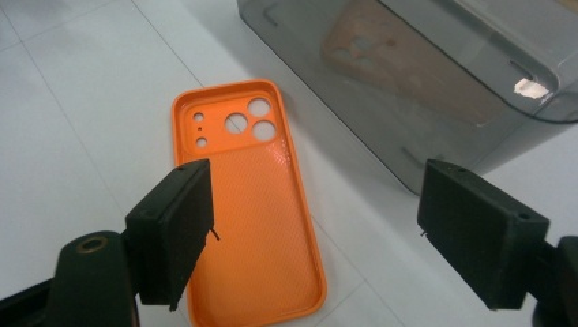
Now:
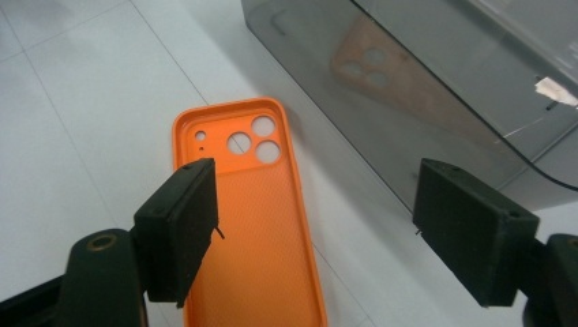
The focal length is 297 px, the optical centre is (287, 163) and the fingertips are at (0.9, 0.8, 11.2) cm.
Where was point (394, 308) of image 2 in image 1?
[390, 272]
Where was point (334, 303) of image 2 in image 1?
[332, 269]
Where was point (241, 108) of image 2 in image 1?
[237, 90]
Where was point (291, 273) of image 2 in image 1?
[290, 248]
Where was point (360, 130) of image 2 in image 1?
[351, 106]
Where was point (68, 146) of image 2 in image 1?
[68, 129]
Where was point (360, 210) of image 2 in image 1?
[354, 182]
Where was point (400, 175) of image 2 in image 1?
[390, 149]
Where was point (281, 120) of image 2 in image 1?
[276, 102]
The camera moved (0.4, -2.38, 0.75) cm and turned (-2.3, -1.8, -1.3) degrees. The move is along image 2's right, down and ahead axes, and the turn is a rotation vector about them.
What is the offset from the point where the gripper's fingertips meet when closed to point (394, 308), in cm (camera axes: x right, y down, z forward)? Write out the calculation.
Match in image 1: (390, 272)
Lens distortion: small
Corrected for the turn = (390, 272) rotated by (2.3, 1.8, 1.3) degrees = (397, 262)
Parallax in y = 262 - 308 = -46 px
Pixels from centre = 262 - 163 = 99 px
Depth = (focal length × move down - pixels from centre × move ahead) / parallax = (297 × (-2.38) - 99 × 0.75) / (-46) = (-706.86 - 74.25) / (-46) = -781.11 / (-46) = 17.0 cm
Right of the camera = (x - centre x) × depth / focal length = (394 - 287) × 17.0 / 297 = 6.1 cm
Down from the camera = (y - centre y) × depth / focal length = (308 - 163) × 17.0 / 297 = 8.3 cm
From the fingertips = (right, down, depth) - fingertips = (6.1, 8.3, 17.0) - (0.9, 0.8, 11.2) = (5.2, 7.5, 5.8) cm
Would the fingertips close on that exact spot? no
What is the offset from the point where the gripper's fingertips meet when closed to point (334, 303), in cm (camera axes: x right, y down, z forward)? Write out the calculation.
Match in image 1: (332, 269)
Lens distortion: small
Corrected for the turn = (332, 269) rotated by (2.3, 1.8, 1.3) degrees = (339, 257)
Parallax in y = 257 - 303 = -46 px
Pixels from centre = 257 - 163 = 94 px
Depth = (focal length × move down - pixels from centre × move ahead) / parallax = (297 × (-2.38) - 94 × 0.75) / (-46) = (-706.86 - 70.5) / (-46) = -777.36 / (-46) = 16.9 cm
Right of the camera = (x - centre x) × depth / focal length = (334 - 287) × 16.9 / 297 = 2.7 cm
Down from the camera = (y - centre y) × depth / focal length = (303 - 163) × 16.9 / 297 = 8.0 cm
From the fingertips = (right, down, depth) - fingertips = (2.7, 8.0, 16.9) - (0.9, 0.8, 11.2) = (1.8, 7.2, 5.7) cm
Would the fingertips close on that exact spot? no
